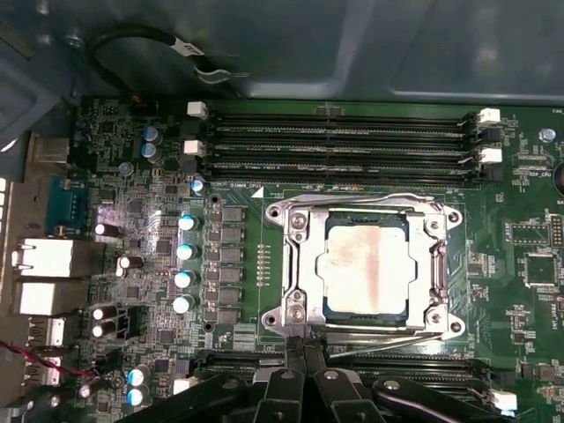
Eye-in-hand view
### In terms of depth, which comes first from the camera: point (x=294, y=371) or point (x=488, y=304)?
point (x=294, y=371)

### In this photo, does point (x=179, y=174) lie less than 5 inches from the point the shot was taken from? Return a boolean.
False

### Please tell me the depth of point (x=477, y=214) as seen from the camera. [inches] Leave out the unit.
7.3

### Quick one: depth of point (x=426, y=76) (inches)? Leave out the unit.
6.6

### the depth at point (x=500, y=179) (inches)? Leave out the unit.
6.7

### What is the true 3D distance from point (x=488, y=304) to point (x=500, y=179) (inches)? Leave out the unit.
2.5

